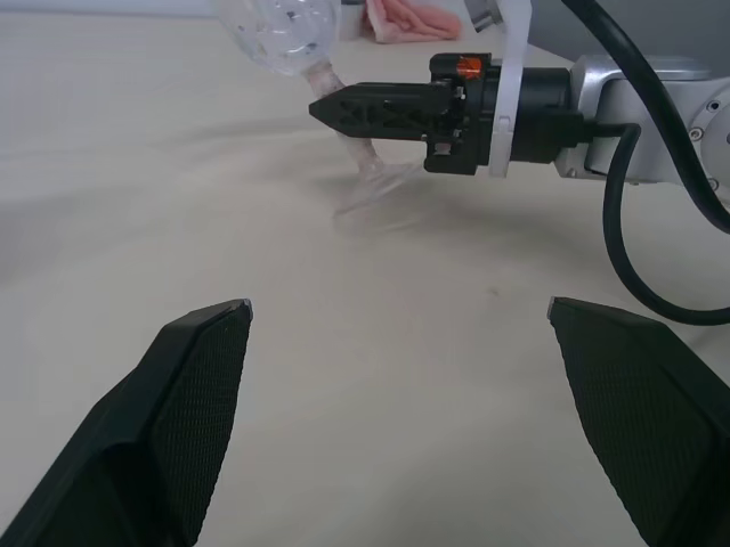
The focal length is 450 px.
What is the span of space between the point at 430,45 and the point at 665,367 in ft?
2.416

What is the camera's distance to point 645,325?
7.7cm

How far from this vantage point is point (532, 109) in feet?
0.708

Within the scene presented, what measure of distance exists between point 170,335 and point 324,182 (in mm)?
250

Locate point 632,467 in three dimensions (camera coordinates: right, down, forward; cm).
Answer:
(4.3, 3.1, 7.3)

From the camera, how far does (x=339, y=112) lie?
0.250 m

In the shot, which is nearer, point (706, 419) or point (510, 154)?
point (706, 419)

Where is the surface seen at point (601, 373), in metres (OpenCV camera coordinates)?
(0.043, 0.018, 0.083)

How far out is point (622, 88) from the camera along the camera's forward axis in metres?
0.201

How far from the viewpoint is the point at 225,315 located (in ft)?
0.288

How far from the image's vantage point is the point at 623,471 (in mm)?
75

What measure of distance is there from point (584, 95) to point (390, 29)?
55.0cm

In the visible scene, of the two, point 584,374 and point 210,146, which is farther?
point 210,146

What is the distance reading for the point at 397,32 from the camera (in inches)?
26.81

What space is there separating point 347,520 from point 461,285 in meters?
0.139

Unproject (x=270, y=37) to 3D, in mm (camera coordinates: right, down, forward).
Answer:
(-50, -124, 233)

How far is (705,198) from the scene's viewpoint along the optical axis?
19.2cm

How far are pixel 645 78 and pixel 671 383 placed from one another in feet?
0.530

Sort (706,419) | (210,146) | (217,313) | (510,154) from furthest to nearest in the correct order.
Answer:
(210,146) > (510,154) > (217,313) > (706,419)

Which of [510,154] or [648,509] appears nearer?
[648,509]

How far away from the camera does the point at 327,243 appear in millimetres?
260

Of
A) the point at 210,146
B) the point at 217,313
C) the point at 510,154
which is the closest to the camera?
the point at 217,313

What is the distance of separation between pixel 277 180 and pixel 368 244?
9.1 centimetres
